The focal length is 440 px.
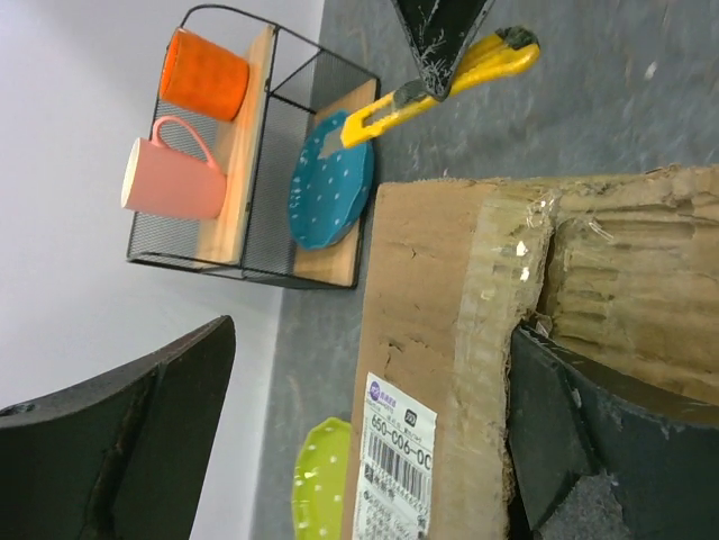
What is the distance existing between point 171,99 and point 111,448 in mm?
540

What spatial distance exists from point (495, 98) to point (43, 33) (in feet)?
1.968

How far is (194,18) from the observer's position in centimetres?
70.4

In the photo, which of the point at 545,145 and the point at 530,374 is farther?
the point at 545,145

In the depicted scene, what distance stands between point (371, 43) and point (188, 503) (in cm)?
67.6

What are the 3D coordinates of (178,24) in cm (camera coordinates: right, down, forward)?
(-29.8, -39.1, 68.8)

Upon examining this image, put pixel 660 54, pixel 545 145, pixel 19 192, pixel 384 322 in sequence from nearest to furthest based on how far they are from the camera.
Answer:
1. pixel 384 322
2. pixel 660 54
3. pixel 545 145
4. pixel 19 192

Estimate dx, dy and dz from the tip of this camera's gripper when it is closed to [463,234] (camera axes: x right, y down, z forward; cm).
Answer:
(3.5, -3.1, 0.0)

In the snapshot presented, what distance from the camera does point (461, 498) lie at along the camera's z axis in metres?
0.137

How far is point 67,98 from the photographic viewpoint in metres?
0.598

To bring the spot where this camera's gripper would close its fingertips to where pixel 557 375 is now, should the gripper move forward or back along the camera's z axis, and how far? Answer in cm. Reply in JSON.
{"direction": "back", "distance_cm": 5.3}

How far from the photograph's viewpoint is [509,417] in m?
0.127

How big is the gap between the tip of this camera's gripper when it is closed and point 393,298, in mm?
30

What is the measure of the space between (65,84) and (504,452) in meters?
0.722

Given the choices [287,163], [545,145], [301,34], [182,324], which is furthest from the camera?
[301,34]

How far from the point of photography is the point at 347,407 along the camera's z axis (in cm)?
54.7

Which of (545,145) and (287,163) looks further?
(287,163)

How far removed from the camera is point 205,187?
52.4 centimetres

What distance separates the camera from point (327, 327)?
2.019 ft

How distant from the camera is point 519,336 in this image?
0.400 feet

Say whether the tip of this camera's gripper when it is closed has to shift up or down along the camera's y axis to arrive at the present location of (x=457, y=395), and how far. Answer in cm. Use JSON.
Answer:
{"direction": "down", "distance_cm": 2.1}

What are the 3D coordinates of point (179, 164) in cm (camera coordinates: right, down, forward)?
(-21.5, -12.3, 50.2)

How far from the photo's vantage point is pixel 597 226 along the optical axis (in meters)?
0.126

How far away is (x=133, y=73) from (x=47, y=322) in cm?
37.5

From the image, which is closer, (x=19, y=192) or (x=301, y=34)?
(x=19, y=192)

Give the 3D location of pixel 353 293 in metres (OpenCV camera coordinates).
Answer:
(-0.017, 0.028, 0.578)

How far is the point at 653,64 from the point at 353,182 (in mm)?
343
